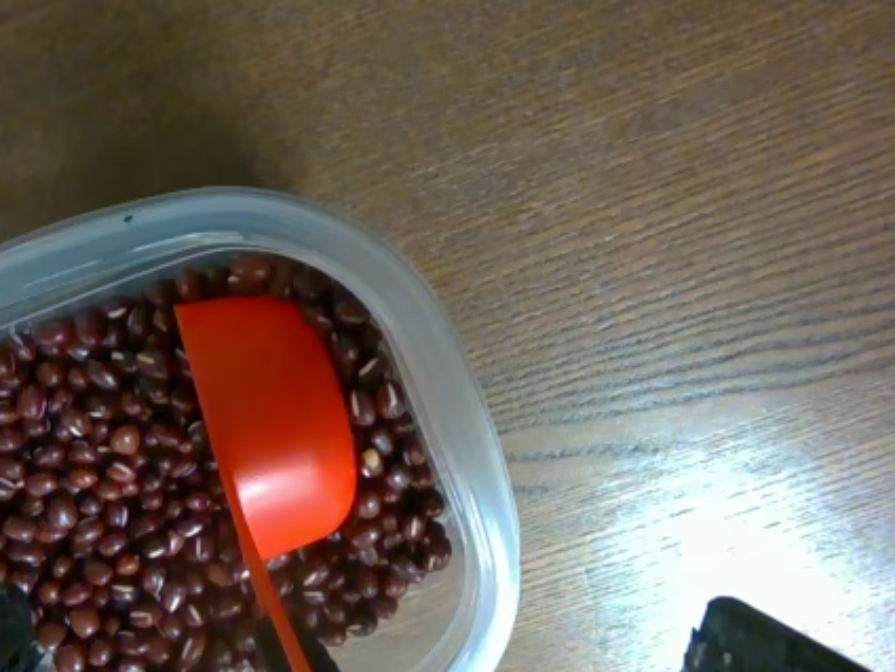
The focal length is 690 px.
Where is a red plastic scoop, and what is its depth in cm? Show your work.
Position in the image: (273, 404)
Opposite edges: (239, 535), (349, 505)
Size in pixels = √((349 − 239)² + (535 − 505)²) = 114 px
Actual size ≈ 2.4 cm
Distance = focal length × actual size ÷ size in pixels = 690 × 2.4 ÷ 114 = 14.5 cm
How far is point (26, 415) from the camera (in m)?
0.149
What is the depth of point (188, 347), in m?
0.143
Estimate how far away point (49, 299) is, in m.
0.123
